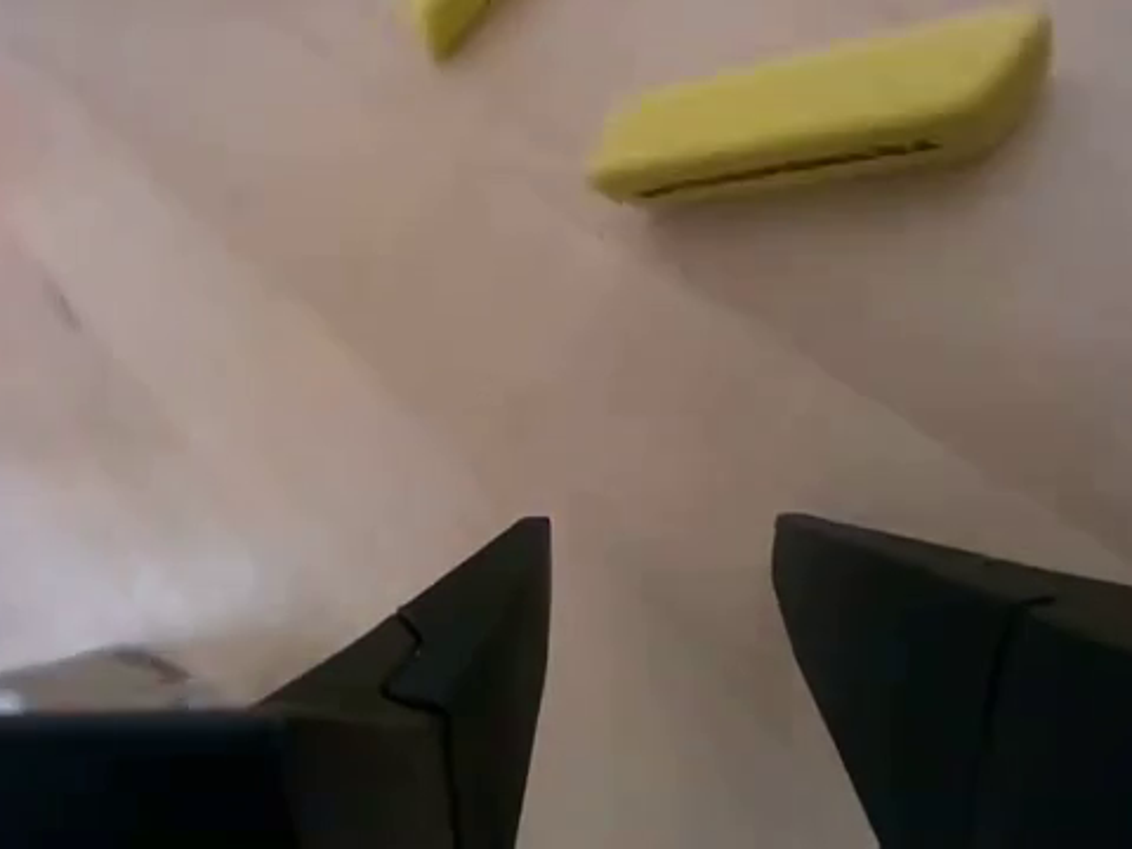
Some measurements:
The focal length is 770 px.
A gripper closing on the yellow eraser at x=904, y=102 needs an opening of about 15 millimetres.
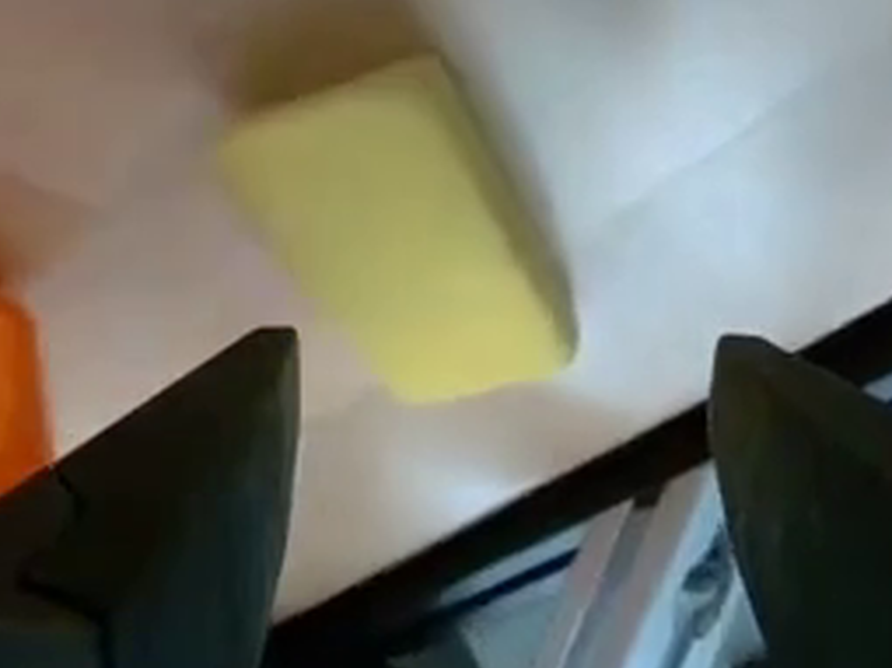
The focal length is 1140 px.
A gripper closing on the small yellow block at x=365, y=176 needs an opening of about 24 millimetres.
